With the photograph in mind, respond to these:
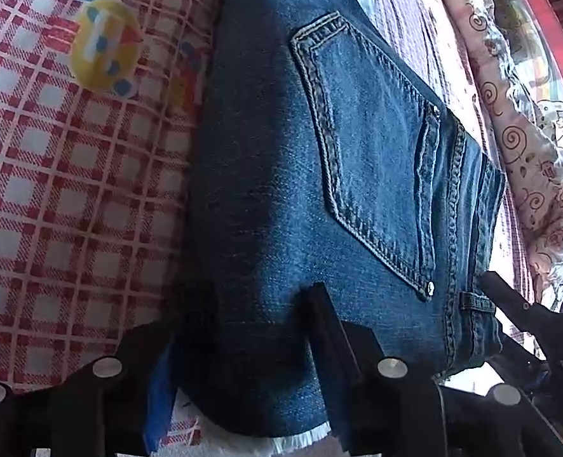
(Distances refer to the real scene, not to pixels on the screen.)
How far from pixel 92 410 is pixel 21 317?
4.1 centimetres

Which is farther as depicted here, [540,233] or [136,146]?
[540,233]

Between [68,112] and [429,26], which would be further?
[429,26]

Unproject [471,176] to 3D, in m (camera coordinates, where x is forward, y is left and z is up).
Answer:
(0.270, -0.144, 0.037)

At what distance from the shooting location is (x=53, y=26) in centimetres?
9.8

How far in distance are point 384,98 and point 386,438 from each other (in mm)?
163

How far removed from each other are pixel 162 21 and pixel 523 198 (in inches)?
31.92

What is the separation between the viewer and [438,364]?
206mm

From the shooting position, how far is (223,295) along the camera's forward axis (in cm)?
10.7

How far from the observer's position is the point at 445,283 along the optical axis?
22.4cm

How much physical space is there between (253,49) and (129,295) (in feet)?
0.313

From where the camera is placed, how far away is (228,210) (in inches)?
4.54

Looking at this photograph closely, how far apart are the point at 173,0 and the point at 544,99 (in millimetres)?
1618

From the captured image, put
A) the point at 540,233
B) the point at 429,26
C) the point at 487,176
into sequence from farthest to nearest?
1. the point at 540,233
2. the point at 429,26
3. the point at 487,176

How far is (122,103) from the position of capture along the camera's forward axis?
4.58 inches

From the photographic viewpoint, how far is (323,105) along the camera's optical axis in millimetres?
139

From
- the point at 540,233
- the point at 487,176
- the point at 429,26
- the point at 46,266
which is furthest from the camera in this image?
the point at 540,233

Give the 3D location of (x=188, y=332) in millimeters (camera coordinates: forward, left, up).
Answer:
(103, 25, -29)

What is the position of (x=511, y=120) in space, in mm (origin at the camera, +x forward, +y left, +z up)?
(682, -477, 210)

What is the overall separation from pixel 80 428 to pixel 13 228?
58 mm

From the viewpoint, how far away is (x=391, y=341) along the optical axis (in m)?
0.165

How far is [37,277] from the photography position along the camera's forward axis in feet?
0.294

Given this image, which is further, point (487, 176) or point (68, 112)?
point (487, 176)
